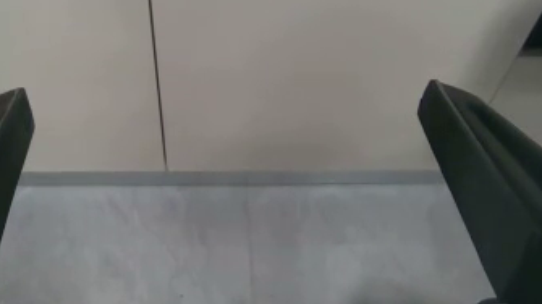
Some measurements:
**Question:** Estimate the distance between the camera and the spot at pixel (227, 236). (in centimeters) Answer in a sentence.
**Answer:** The depth is 78.6cm.

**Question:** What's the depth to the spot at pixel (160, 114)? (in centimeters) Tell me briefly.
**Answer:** Estimated at 63.3cm.

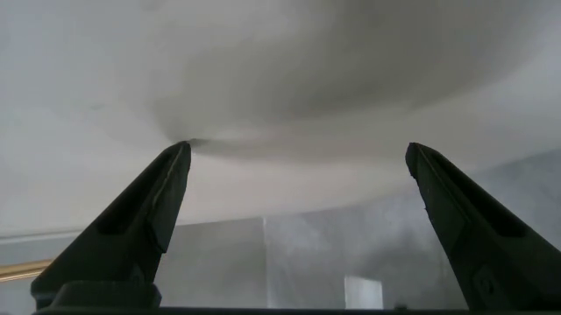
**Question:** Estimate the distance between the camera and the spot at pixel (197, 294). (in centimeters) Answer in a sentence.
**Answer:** The depth is 77.0cm.

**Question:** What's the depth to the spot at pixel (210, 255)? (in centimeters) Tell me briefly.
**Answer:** Estimated at 80.5cm.

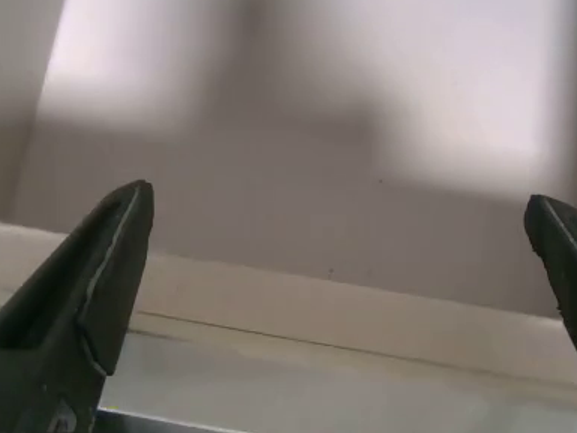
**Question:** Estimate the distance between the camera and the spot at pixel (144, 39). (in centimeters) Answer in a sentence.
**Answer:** The depth is 31.1cm.

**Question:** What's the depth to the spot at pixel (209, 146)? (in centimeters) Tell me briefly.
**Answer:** Estimated at 30.4cm.

